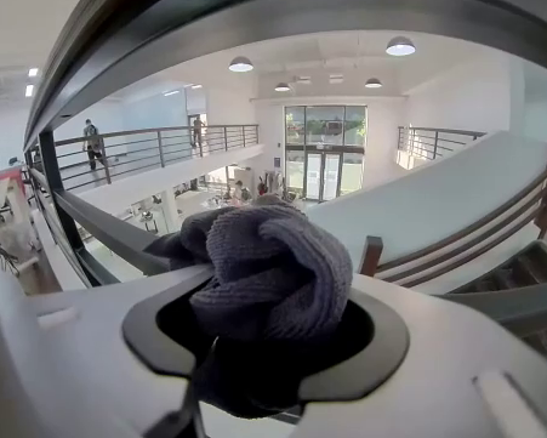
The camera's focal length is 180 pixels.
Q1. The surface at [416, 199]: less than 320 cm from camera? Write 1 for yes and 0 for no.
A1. 1

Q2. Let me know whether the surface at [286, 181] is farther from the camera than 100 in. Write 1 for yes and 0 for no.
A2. 1

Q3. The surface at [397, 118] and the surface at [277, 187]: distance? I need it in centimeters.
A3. It comes to 537.6 cm.

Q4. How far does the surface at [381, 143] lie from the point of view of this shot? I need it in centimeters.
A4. About 568.1 cm.

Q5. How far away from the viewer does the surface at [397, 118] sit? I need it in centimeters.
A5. About 506.1 cm from the camera.

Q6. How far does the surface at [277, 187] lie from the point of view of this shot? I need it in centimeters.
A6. 771.4 cm.

